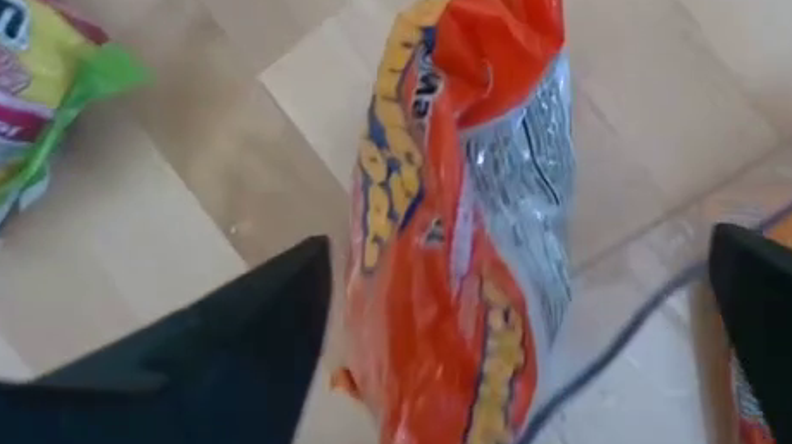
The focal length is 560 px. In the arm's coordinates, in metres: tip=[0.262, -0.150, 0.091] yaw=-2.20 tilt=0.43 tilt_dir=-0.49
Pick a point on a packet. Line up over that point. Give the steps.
Packet: at (14, 61)
Spot straight below the gripper: (505, 240)
Gap right in the image ~ -0.145 m
Gap up in the image ~ 0.054 m
Image right, in the arm's axes = (cos(yaw), sin(yaw)) = (cos(-2.20), sin(-2.20)) = (-0.589, -0.808)
Image up, in the arm's axes = (-sin(yaw), cos(yaw)) = (0.808, -0.589)
Move = gap right * image right + gap up * image up = -0.145 * (-0.589, -0.808) + 0.054 * (0.808, -0.589) = (0.129, 0.085) m
Target = tip + move = (0.262, -0.150) + (0.129, 0.085) = (0.391, -0.065) m
Length of the move = sqrt(0.129**2 + 0.085**2) = 0.154 m
Lined up already (within 0.02 m)? 0.154 >= 0.02, so no
